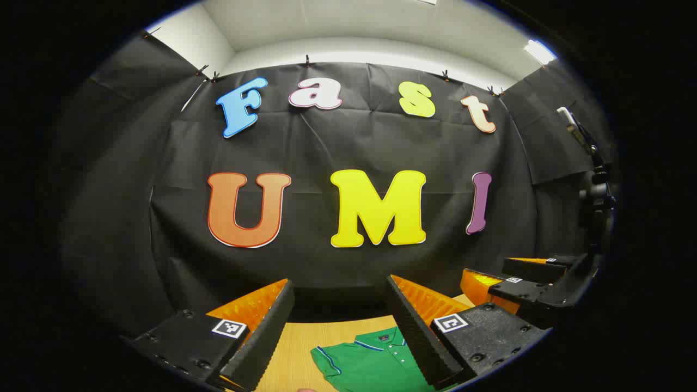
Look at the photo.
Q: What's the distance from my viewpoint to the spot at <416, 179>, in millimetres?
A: roughly 572 millimetres
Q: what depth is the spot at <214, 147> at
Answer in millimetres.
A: roughly 516 millimetres
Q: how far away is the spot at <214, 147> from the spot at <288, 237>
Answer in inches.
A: roughly 20.1 inches
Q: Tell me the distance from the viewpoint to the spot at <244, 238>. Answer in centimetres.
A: roughly 45.8 centimetres
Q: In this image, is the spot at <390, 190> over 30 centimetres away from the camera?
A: yes
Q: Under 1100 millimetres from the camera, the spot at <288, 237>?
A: yes
